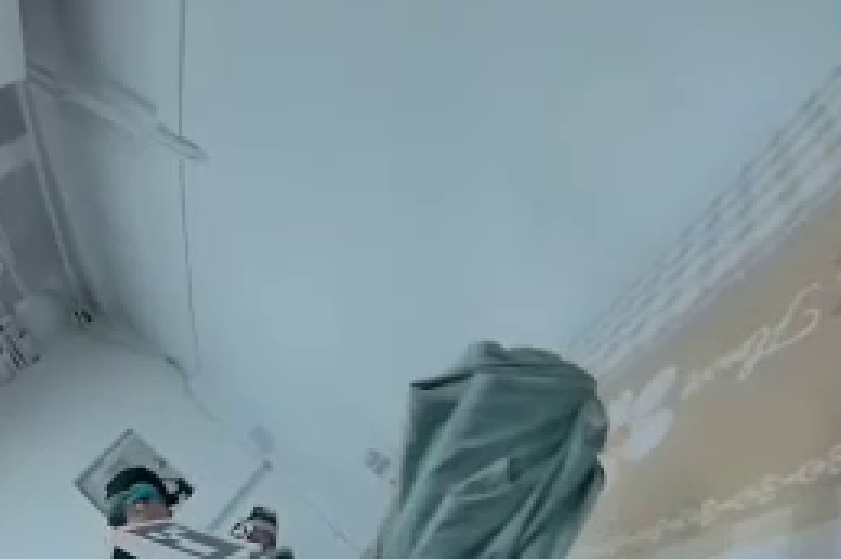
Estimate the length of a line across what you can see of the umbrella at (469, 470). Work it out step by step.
Actual size ≈ 8.1 cm
Opposite edges: (402, 450), (591, 508)
Size in pixels = √((591 - 402)² + (508 - 450)²) = 198 px
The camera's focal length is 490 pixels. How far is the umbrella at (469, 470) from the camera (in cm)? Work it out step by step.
Distance from the camera = focal length · actual size / size in pixels = 490 · 8.1 / 198 = 20.0 cm
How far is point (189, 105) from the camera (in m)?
1.154
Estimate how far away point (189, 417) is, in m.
2.217
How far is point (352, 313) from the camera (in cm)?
135.0
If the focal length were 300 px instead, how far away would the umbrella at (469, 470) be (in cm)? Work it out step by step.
Distance from the camera = focal length · actual size / size in pixels = 300 · 8.1 / 198 = 12.3 cm
